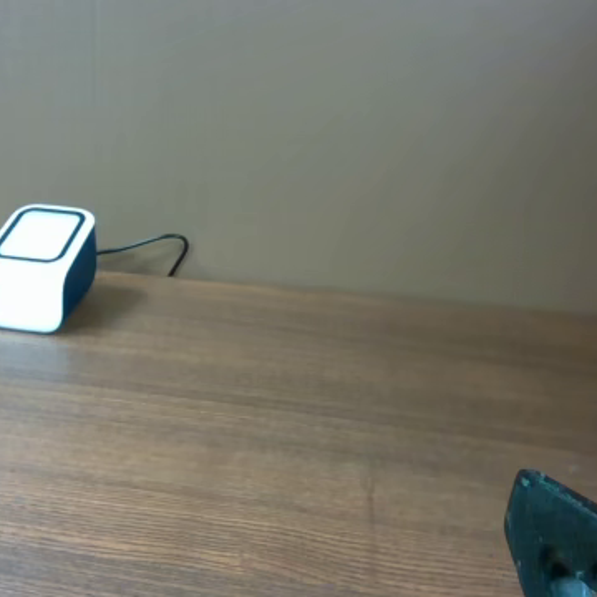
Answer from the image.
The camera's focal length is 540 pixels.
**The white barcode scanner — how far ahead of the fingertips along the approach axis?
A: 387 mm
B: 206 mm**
A

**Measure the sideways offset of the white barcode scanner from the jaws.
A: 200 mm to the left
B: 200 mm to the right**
A

